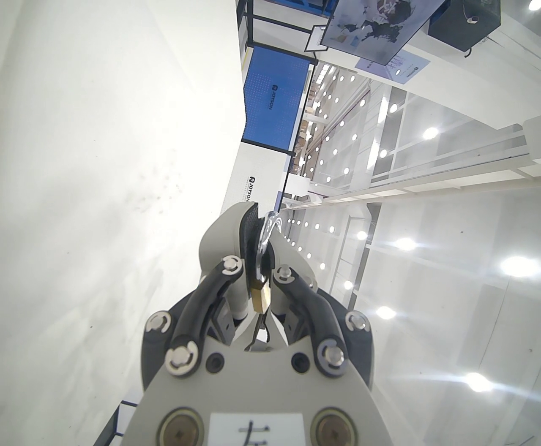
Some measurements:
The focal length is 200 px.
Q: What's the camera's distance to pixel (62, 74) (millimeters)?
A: Estimated at 82 millimeters.
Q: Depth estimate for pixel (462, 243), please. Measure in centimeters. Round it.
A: Roughly 348 centimeters from the viewpoint.
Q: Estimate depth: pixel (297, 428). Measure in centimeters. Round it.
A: 5 centimeters.
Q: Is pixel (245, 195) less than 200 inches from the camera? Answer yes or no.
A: yes
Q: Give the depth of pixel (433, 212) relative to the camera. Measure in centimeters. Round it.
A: Roughly 402 centimeters from the viewpoint.
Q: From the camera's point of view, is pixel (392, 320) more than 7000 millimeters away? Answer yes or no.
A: no
